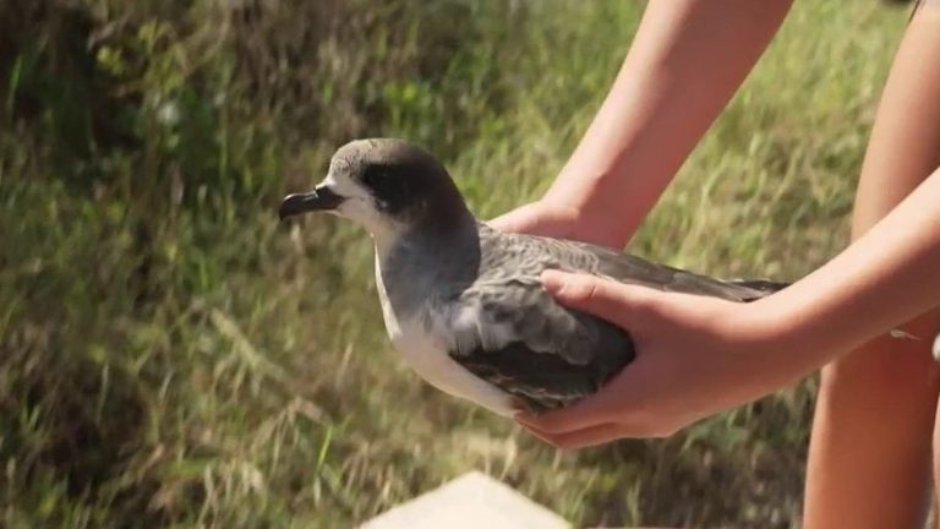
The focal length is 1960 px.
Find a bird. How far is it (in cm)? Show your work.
Position in the image: (485, 285)
Edges: (294, 194), (632, 359)
Size in pixels = √((632 − 294)² + (359 − 194)²) = 376 px
Physical size ≈ 20.5 cm
Depth = focal length × physical size / size in pixels = 1960 × 20.5 / 376 = 106.9 cm
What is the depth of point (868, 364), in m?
1.197
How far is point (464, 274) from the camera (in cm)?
106.7
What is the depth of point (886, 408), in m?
1.210
